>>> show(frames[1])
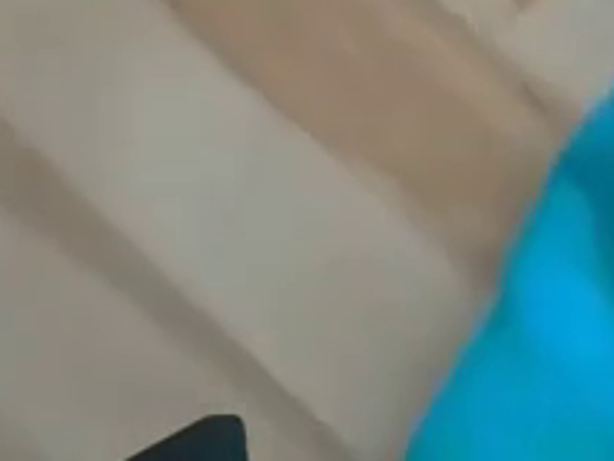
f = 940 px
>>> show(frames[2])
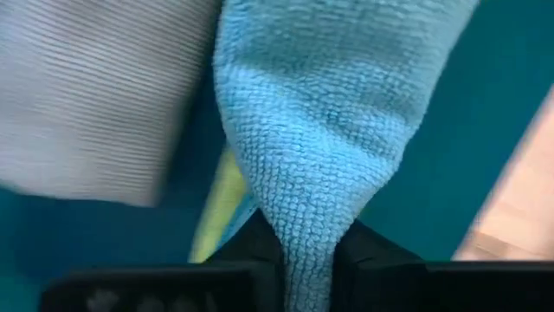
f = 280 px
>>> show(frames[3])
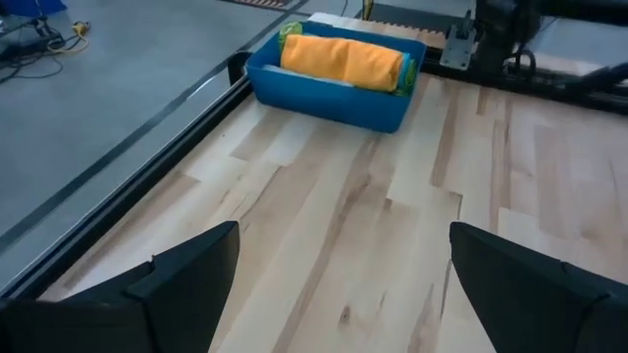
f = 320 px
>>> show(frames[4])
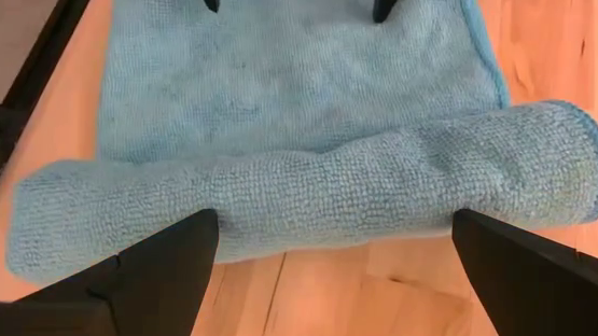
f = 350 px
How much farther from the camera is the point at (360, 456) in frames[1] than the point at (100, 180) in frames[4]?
8.7 centimeters.
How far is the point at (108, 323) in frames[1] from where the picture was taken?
24.1 centimeters.
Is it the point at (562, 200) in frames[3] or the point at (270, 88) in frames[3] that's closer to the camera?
The point at (562, 200) in frames[3].
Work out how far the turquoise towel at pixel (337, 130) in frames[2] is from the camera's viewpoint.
8.3 centimeters.
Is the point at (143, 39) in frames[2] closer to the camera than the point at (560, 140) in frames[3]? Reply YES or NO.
YES.
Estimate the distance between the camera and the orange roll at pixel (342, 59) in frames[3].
49.2 centimeters.
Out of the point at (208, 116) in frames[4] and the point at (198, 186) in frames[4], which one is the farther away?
The point at (208, 116) in frames[4].
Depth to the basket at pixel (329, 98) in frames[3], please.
45.9 centimeters.
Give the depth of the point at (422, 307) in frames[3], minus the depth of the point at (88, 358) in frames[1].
6.3 centimeters.
